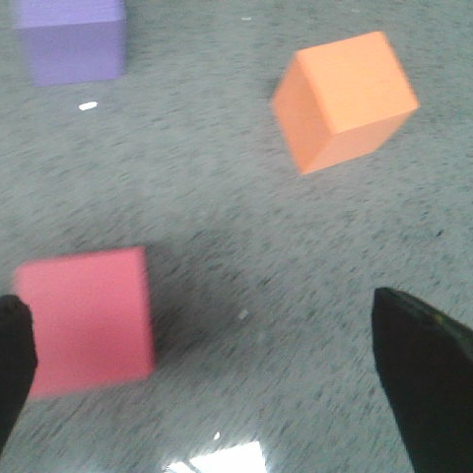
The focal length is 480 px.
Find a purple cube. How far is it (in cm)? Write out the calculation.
Pixel: (73, 42)
Edges: (23, 42), (124, 42)
Size in the image = 124 - 23 = 101 px
Real size ≈ 6.1 cm
Distance = focal length * real size / size in the image = 480 * 6.1 / 101 = 29.0 cm
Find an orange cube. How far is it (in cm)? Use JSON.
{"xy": [345, 98], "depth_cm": 29.3}
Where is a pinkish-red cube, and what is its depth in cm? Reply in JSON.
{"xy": [88, 318], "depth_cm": 23.3}
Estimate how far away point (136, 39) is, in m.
0.361
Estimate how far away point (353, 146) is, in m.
0.321
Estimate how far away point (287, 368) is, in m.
0.297
